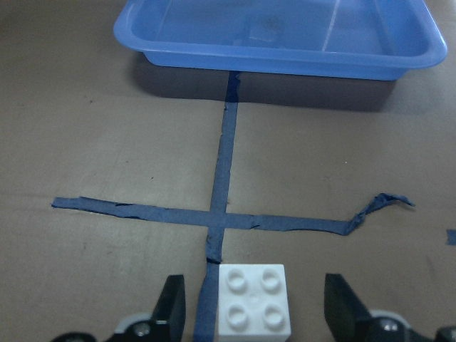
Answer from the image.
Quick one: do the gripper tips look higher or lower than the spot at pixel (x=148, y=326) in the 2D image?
higher
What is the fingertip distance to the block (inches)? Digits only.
0.5
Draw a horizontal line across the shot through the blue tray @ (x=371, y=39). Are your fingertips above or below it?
below
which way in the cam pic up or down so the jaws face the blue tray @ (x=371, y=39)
up
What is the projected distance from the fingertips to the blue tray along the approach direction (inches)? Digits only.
6.9
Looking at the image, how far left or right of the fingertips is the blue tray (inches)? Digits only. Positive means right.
+4.8
